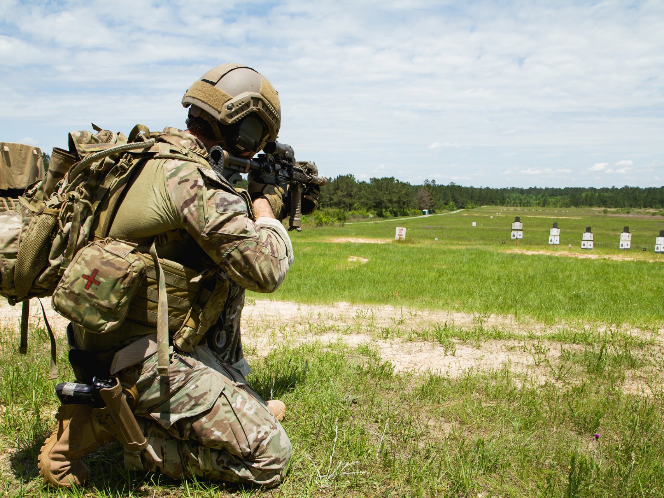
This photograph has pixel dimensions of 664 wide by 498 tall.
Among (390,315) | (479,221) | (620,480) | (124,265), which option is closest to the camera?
(124,265)

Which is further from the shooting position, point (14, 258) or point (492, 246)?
point (492, 246)

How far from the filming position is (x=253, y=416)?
2.61m

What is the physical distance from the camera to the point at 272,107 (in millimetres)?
3000

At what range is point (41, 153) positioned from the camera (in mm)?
18100

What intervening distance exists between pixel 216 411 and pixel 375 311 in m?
5.26

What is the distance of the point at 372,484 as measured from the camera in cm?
270

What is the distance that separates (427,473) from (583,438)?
4.26 feet

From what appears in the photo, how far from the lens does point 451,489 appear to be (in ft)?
8.75

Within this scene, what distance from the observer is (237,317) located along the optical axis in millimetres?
3173

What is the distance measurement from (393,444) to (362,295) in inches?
229

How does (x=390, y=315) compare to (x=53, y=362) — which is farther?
(x=390, y=315)

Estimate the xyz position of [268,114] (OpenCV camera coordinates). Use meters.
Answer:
(-0.38, -0.81, 2.99)

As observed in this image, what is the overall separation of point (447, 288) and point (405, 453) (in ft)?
22.8

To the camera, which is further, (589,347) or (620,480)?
(589,347)

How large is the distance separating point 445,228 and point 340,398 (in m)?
42.7

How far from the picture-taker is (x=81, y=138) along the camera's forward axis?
253cm

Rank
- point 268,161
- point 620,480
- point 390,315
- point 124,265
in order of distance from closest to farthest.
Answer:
point 124,265, point 620,480, point 268,161, point 390,315

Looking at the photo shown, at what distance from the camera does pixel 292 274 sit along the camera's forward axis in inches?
453

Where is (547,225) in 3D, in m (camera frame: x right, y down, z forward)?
(24.25, -2.69, 55.09)

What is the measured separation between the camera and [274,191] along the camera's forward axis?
3501 mm

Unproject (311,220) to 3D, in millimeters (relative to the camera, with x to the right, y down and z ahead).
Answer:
(-1713, -2394, 41771)

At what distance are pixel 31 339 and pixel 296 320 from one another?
315cm
